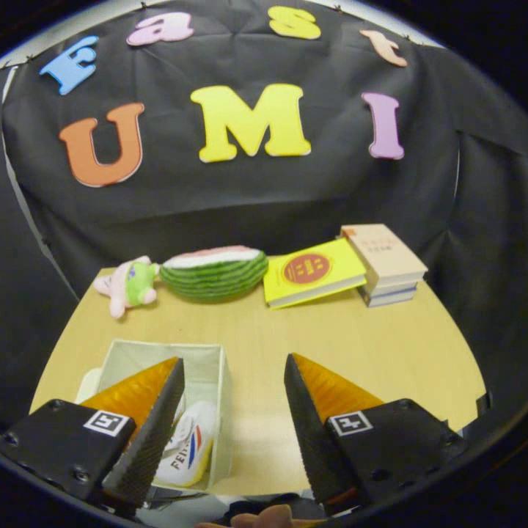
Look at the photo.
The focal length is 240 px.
Input: Suppose the yellow book leans over sideways onto the plush toy. Which side of the yellow book should be propped, right or left, camera's view?
1. right 2. left
Output: 2
Input: If you stood beside the camera facing the same way as the lens, which side is the plush toy on, right or left?
1. right 2. left
Output: 2
